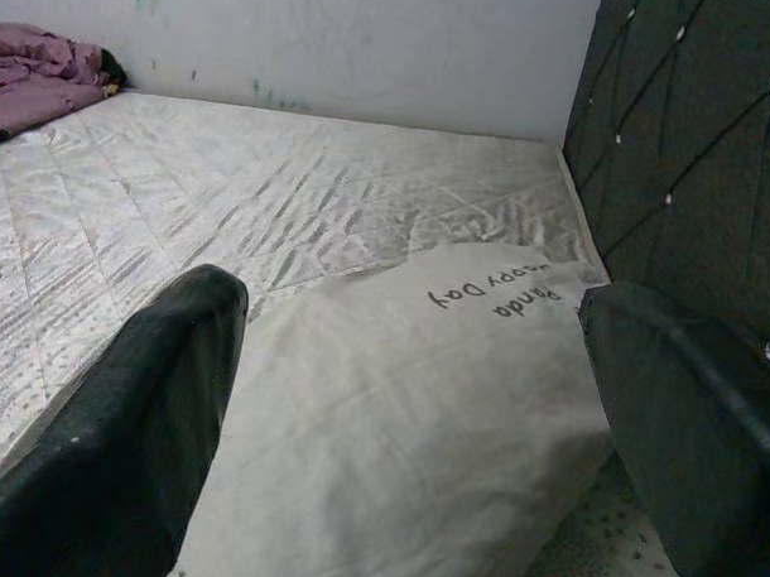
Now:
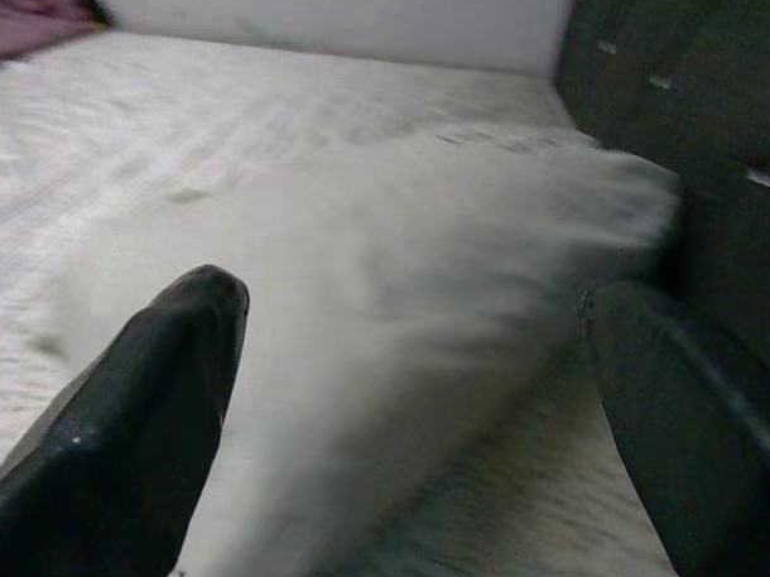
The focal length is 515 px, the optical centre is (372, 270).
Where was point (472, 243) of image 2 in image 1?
[446, 457]
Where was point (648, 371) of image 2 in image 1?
on the gripper
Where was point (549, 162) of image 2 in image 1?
[541, 326]
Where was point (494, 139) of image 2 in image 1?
[484, 293]
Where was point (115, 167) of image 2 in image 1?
[111, 266]
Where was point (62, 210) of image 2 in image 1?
[51, 323]
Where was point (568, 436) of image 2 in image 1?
out of view
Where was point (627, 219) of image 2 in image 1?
hidden
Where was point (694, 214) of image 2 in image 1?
hidden
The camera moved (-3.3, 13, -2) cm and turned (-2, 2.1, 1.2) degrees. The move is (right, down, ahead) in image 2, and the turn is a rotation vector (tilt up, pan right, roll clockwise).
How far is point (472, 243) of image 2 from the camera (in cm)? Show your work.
In image 1: (446, 457)
Lens distortion: small
Without the rotation = (446, 457) rotated by (2, -2.1, -1.2) degrees = (430, 435)
Shift in y = 435 - 243 = 192 px
Pixels from centre = 435 - 270 = 165 px
Depth = (focal length × move down - pixels from centre × move ahead) / shift = (515 × 13 - 165 × (-2)) / 192 = (6695 - (-330)) / 192 = 7025 / 192 = 36.6 cm
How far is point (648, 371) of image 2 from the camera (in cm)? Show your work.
In image 1: it moves with the camera, so can't triangulate
Estimated depth ≈ 7.9 cm
